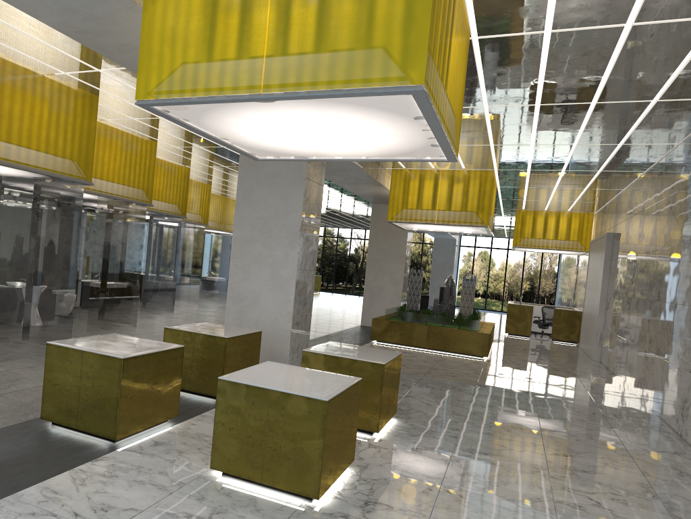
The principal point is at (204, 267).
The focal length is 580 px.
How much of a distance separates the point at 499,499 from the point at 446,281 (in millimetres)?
17108

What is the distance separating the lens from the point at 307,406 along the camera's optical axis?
605cm

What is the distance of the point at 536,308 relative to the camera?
29.4 metres

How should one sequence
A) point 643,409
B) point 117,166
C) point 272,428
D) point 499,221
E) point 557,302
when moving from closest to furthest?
point 272,428 → point 643,409 → point 117,166 → point 499,221 → point 557,302

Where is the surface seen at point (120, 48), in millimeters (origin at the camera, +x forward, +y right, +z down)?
(8288, -1213, -3161)

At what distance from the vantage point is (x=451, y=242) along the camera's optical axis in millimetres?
44470

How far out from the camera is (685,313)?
1099 cm

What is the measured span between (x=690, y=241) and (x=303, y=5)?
1034 centimetres

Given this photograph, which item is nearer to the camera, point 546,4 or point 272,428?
point 272,428

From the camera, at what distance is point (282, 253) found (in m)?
12.6

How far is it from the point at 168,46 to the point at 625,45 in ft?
21.0

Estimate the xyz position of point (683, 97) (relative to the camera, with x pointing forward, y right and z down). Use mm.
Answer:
(9739, 8089, -2881)

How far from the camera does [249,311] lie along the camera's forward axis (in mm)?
12988

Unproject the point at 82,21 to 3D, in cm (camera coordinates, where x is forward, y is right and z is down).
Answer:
(740, -157, -317)

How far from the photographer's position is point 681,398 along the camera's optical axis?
10704 millimetres

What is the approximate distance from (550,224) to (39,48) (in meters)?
24.8

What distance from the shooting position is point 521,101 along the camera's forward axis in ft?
35.2

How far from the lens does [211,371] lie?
9.96 metres

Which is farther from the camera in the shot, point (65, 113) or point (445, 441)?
point (65, 113)

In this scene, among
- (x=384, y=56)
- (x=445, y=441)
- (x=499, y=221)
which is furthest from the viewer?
(x=499, y=221)

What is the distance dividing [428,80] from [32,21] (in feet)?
21.1

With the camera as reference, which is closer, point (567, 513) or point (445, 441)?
point (567, 513)

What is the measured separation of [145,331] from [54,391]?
387 inches
